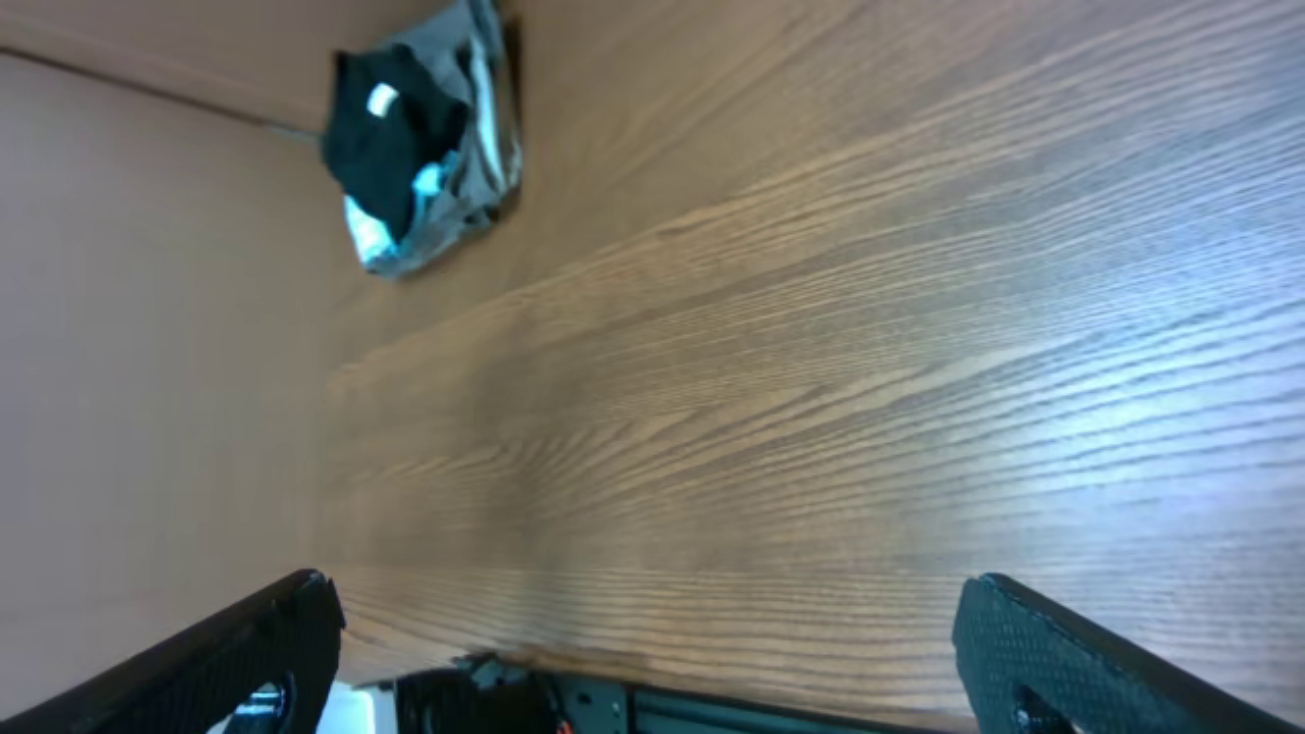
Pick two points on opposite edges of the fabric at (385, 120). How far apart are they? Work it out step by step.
Physical span ~ 16.5 cm
Edges: (345, 190), (419, 62)
Span in pixels = sqrt((419 - 345)**2 + (190 - 62)**2) = 148 px
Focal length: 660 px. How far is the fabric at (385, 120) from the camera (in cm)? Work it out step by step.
Distance = focal length * physical span / span in pixels = 660 * 16.5 / 148 = 73.6 cm
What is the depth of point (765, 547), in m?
0.45
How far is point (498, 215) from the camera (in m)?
0.75
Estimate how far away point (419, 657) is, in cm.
72.6
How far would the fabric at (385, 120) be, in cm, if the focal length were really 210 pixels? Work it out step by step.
Distance = focal length * physical span / span in pixels = 210 * 16.5 / 148 = 23.4 cm
